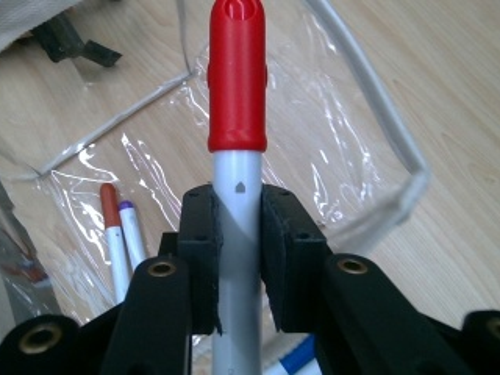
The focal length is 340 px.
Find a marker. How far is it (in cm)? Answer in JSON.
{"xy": [236, 94], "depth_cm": 10.0}
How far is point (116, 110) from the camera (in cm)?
37.6
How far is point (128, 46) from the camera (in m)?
0.399
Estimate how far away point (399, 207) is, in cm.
12.7
